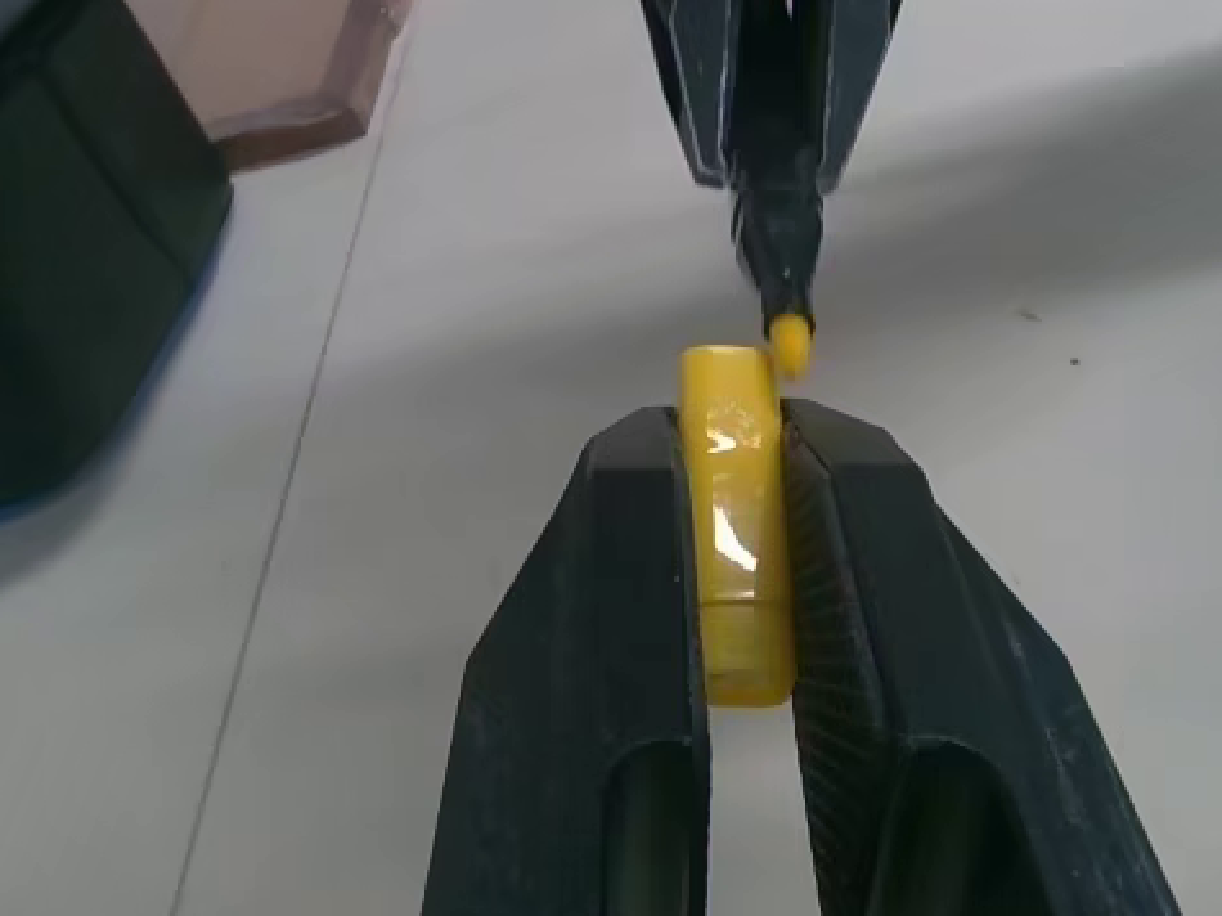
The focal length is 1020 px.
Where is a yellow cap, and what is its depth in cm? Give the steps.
Location: (734, 539)
Opposite edges: (725, 347), (745, 706)
Apparent span = √((745 - 725)² + (706 - 347)²) = 360 px
Actual span ≈ 3.2 cm
Distance from the camera = focal length · actual span / apparent span = 1020 · 3.2 / 360 = 9.1 cm
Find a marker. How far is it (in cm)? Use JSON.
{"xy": [785, 289], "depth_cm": 10.5}
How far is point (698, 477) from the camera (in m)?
0.09
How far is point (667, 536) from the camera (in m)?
0.07
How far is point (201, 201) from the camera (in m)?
0.38
